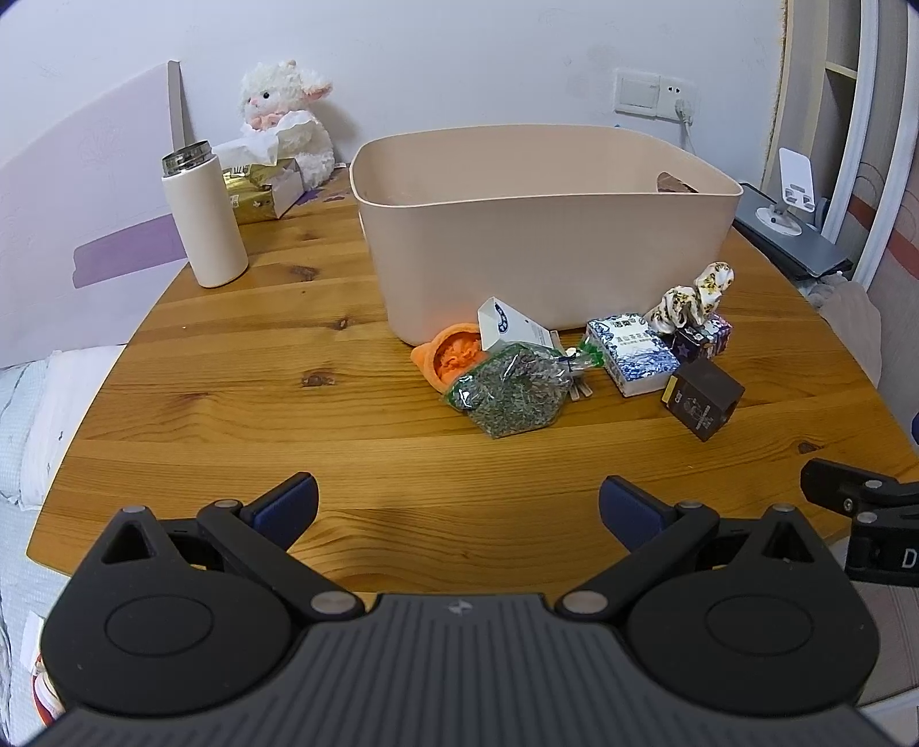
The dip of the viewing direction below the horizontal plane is 44 deg.
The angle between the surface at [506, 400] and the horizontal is 58 deg.
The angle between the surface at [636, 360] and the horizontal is 3 deg.
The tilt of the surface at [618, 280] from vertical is 4 deg.
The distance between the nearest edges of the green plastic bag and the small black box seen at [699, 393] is 5.1 cm.
